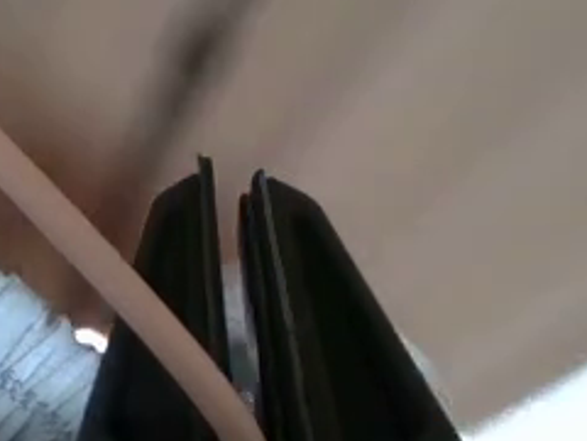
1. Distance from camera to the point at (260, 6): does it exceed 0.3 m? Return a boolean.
true
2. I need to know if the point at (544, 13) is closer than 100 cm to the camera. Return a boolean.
true
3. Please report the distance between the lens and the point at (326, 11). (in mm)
811 mm
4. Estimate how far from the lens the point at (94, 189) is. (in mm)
1013 mm
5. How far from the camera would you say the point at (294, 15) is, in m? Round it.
0.81 m
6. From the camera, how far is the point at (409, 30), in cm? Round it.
85 cm
